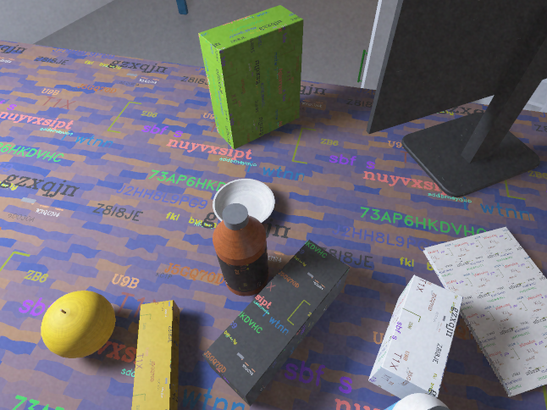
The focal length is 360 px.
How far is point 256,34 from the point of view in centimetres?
57.2

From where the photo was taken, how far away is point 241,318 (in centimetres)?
43.1

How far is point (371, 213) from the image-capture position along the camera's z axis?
23.91 inches

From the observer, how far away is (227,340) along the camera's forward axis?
41.6cm

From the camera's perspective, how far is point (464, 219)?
59.6cm

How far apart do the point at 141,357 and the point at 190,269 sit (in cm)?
14.7

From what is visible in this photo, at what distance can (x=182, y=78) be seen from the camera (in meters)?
0.858

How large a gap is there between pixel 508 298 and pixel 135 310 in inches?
21.18

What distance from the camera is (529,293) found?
1.654 ft

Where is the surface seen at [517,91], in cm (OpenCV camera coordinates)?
(37.6, -17.4, 54.0)

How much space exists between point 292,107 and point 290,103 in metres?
0.011

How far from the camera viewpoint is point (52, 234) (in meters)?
0.597

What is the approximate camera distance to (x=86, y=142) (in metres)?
0.729

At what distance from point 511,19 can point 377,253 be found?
1.191 feet

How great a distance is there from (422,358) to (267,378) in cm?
18.1

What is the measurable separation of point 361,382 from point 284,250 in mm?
218

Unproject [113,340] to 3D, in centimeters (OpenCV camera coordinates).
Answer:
(-21.8, 18.5, 48.9)

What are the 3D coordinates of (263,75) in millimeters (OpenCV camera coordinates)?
(-16, -227, 628)
